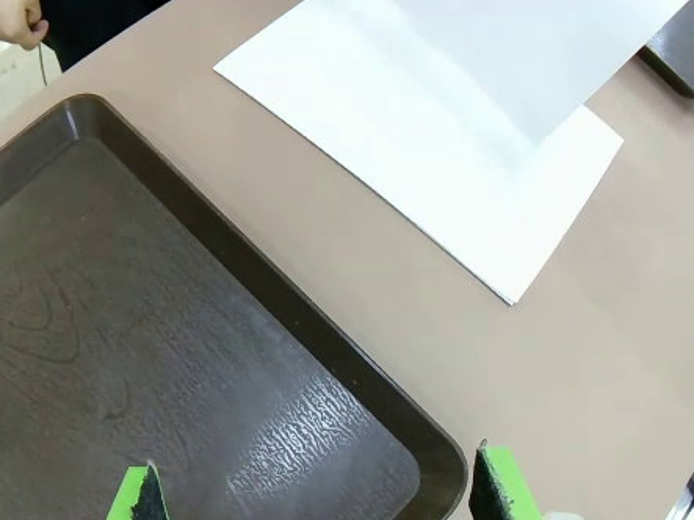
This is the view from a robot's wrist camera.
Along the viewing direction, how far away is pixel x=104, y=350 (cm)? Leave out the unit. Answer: 33.9
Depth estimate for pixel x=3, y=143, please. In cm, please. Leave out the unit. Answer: 38.0
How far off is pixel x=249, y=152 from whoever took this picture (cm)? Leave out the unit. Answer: 40.9
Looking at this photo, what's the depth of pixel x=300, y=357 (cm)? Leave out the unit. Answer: 35.8
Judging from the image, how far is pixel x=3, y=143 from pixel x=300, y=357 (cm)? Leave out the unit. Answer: 28.4
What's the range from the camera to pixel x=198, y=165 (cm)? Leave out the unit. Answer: 40.0
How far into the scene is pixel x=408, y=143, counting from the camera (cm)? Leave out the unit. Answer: 43.3
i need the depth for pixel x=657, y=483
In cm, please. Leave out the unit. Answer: 36.9
